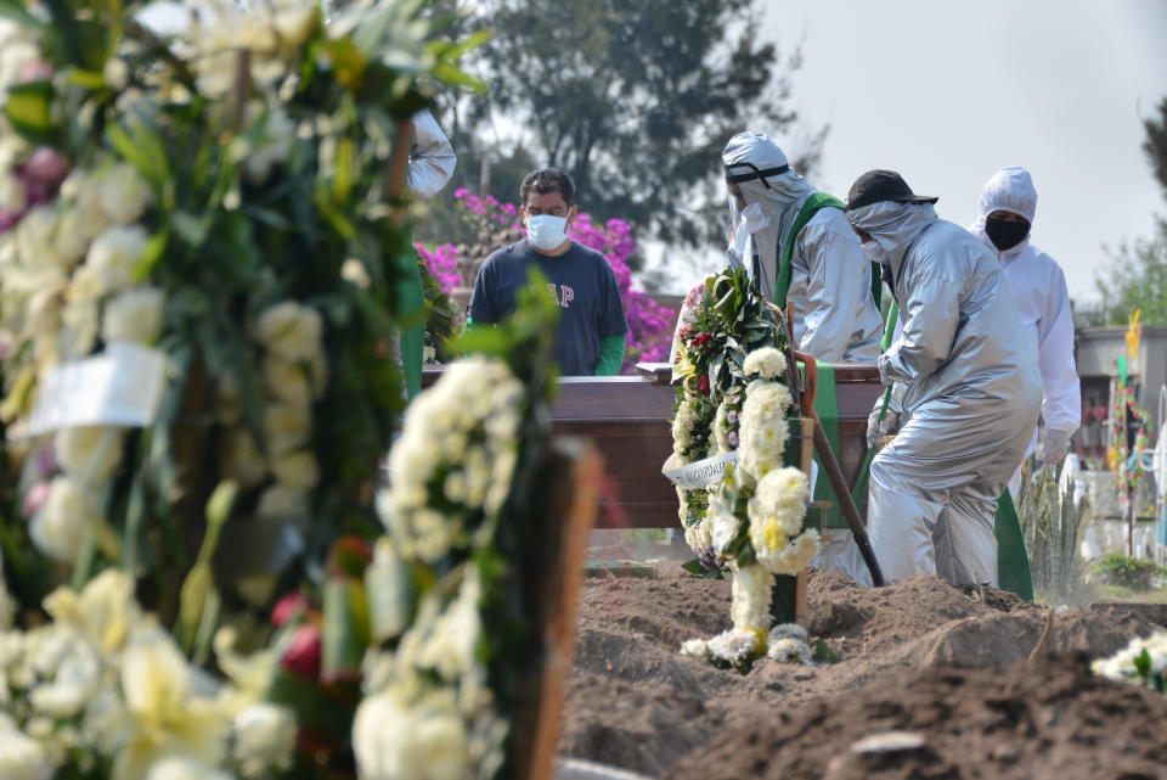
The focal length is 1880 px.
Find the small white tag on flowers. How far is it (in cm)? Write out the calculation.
Position in the image: (102, 391)
Endpoints: (29, 417), (165, 370)
Span in the image = √((165 - 29)² + (417 - 370)²) = 144 px
Real span ≈ 22.0 cm
Distance = focal length × real span / span in the image = 1880 × 22.0 / 144 = 287.2 cm
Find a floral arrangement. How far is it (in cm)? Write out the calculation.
Position in the image: (760, 477)
Endpoints: (723, 273), (749, 667)
Span in the image = √((749 - 723)² + (667 - 273)²) = 395 px
Real span ≈ 93.7 cm
Distance = focal length × real span / span in the image = 1880 × 93.7 / 395 = 446.0 cm
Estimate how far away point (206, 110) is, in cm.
297.2
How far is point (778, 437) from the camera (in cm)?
434.5
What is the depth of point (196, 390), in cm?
292.2
